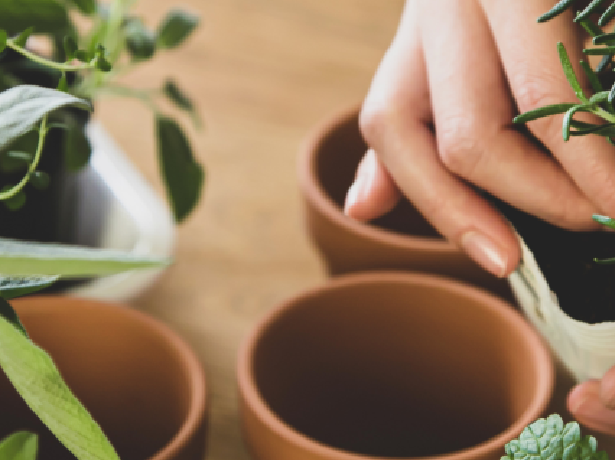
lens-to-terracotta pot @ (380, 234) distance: 447 mm
